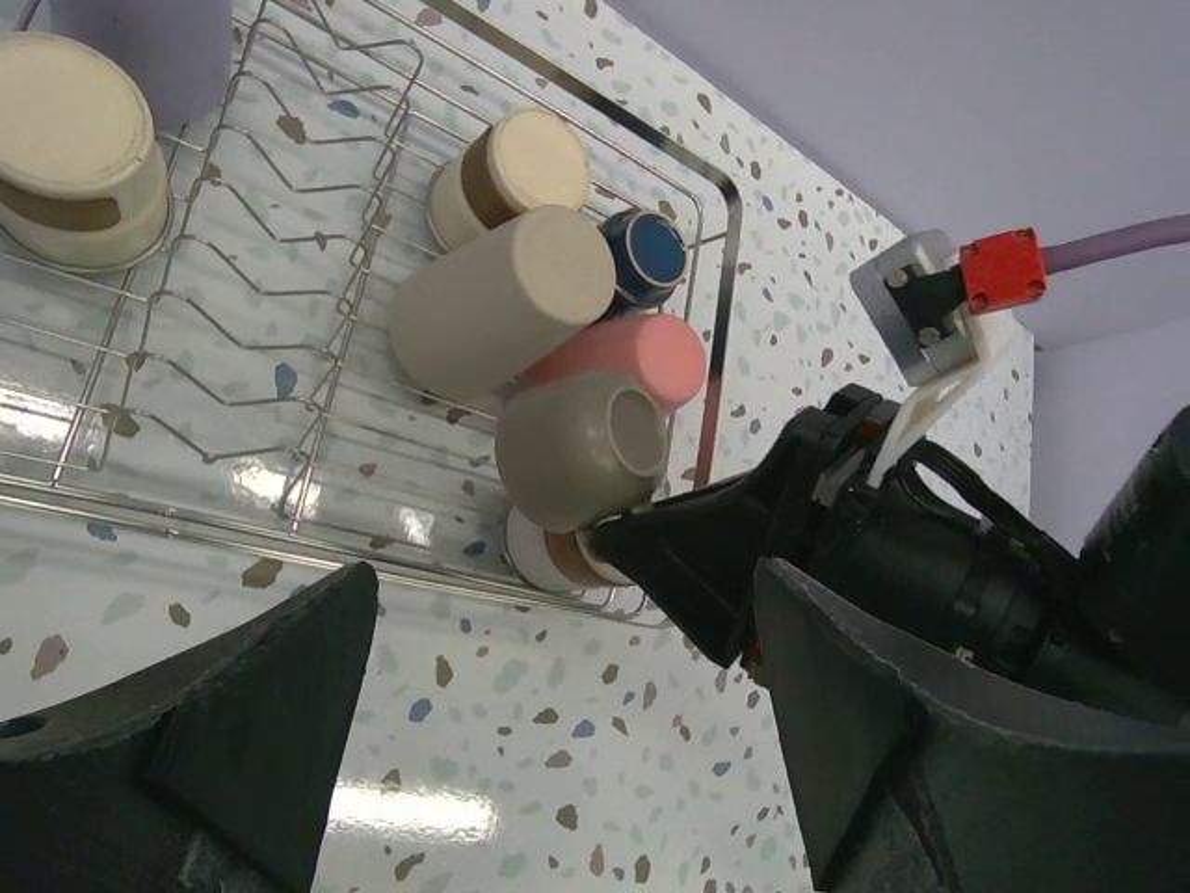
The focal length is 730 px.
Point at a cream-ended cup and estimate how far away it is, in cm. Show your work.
Position in the image: (581, 438)
Endpoints: (501, 475), (665, 425)
Apparent size = √((665 − 501)² + (475 − 425)²) = 171 px
Actual size ≈ 7.3 cm
Depth = focal length × actual size / apparent size = 730 × 7.3 / 171 = 31.2 cm
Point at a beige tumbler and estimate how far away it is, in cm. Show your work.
Position in the image: (493, 306)
Endpoints: (465, 246), (540, 358)
Apparent size = √((540 − 465)² + (358 − 246)²) = 135 px
Actual size ≈ 6.7 cm
Depth = focal length × actual size / apparent size = 730 × 6.7 / 135 = 36.2 cm
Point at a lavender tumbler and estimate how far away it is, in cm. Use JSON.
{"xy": [171, 45], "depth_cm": 32.1}
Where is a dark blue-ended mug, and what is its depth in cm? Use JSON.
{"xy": [646, 242], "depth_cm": 44.6}
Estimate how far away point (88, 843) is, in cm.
6.4
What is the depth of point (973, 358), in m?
0.202
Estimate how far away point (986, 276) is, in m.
0.187
